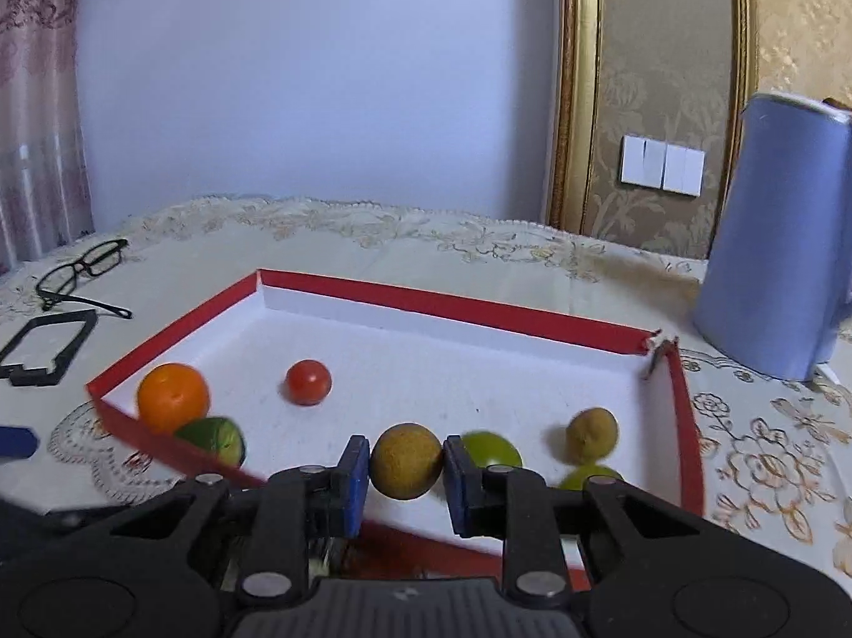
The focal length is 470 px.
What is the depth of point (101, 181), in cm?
105.6
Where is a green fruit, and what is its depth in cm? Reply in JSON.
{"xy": [212, 439], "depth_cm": 20.5}
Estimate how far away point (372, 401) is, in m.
0.27
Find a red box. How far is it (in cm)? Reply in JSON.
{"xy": [448, 302], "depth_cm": 32.3}
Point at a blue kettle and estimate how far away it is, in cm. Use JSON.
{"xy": [798, 232], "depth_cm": 25.5}
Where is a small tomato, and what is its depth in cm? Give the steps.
Location: (309, 382)
Endpoints: (308, 359), (308, 405)
Span in pixels = 405 - 359 = 46 px
True span ≈ 2.6 cm
Distance = focal length · true span / span in pixels = 470 · 2.6 / 46 = 26.6 cm
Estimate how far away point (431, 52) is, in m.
0.81
